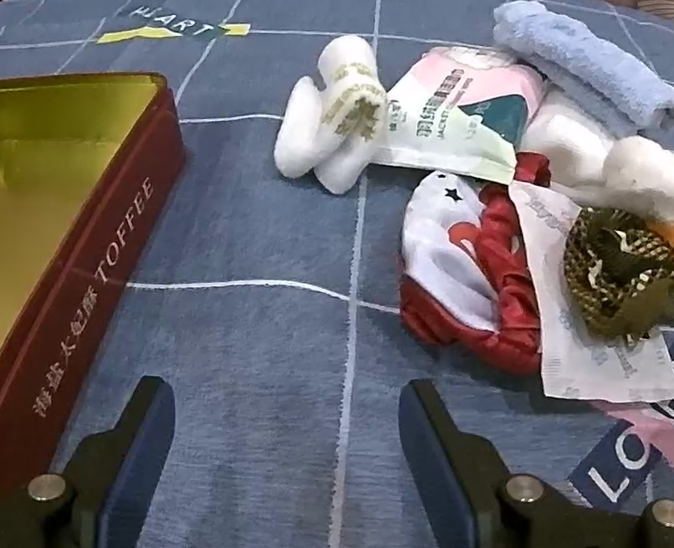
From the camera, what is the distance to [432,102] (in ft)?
0.783

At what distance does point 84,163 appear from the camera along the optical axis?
0.262 metres

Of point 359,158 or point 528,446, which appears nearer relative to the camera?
point 528,446

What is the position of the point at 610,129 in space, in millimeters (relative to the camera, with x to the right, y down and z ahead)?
(142, -71, 230)

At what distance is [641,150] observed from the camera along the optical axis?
182mm

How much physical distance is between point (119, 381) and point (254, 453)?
0.061 metres

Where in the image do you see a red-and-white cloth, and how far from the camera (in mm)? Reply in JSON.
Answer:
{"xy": [461, 274], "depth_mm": 180}

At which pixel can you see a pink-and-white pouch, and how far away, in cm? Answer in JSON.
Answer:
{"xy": [451, 114], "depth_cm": 22.8}

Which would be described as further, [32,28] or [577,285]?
[32,28]

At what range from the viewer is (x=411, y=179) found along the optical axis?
25.5 cm

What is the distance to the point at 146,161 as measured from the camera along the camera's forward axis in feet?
0.712

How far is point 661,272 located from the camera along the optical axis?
0.171m

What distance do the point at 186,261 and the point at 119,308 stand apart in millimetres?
36

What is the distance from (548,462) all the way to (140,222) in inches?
7.71

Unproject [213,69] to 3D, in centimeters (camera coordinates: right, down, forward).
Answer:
(-8.4, -14.1, 32.9)

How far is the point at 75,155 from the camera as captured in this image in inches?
10.50

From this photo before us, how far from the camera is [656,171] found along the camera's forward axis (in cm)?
17.5

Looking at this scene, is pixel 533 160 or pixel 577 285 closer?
pixel 577 285

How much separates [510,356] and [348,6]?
34.6 cm
